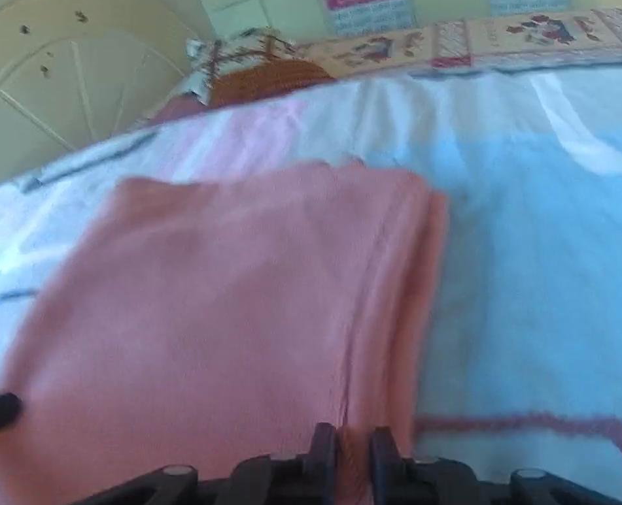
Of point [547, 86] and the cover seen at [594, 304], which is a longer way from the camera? point [547, 86]
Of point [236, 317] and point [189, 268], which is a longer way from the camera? point [189, 268]
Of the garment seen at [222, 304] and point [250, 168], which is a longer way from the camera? point [250, 168]
